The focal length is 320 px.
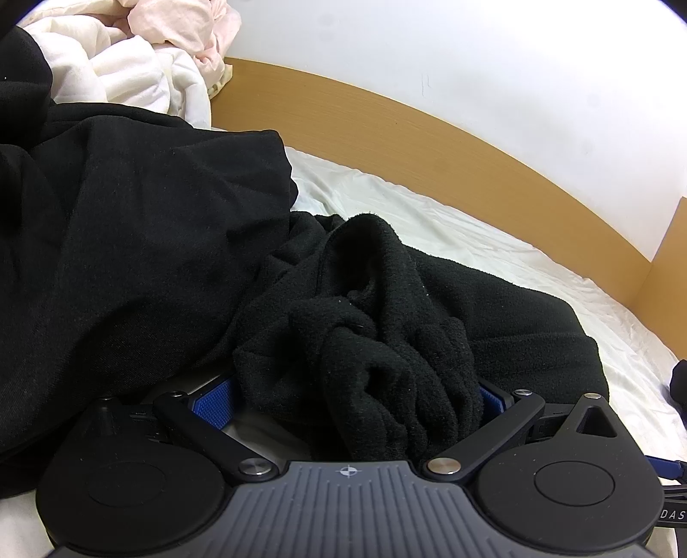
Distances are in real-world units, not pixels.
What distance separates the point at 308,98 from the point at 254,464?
0.850 metres

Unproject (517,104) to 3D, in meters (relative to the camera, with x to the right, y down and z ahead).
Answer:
(0.475, -0.532, 0.695)

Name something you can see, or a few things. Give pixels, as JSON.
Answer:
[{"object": "black fleece garment", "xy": [515, 326]}, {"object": "smoother black garment", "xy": [142, 241]}, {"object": "white bed sheet", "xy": [472, 241]}]

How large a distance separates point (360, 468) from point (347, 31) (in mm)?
963

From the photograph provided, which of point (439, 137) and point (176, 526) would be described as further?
point (439, 137)

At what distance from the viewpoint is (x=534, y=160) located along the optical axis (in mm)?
762

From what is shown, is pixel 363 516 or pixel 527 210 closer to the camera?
pixel 363 516

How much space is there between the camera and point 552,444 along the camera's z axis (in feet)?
0.193

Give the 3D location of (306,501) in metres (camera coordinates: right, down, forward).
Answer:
(-0.008, 0.039, 0.050)

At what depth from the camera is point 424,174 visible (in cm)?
77.3

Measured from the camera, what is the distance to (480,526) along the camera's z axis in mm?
41

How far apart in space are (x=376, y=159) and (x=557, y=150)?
0.557 m

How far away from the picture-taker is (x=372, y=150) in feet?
2.490

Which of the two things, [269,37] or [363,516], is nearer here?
[363,516]

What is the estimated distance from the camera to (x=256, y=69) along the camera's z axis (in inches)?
26.76

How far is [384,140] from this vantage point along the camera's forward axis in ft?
2.446

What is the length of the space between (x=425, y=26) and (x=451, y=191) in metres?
0.490

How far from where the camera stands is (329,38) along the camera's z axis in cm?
67.5
